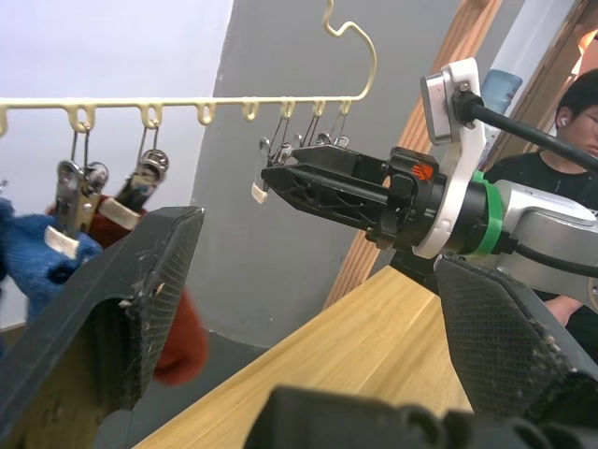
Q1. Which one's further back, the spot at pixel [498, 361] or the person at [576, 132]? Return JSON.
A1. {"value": "person at [576, 132]"}

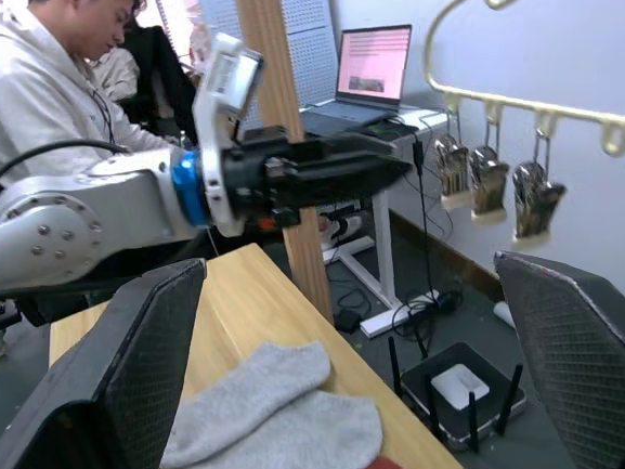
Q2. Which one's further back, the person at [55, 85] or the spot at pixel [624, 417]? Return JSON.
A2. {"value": "person at [55, 85]"}

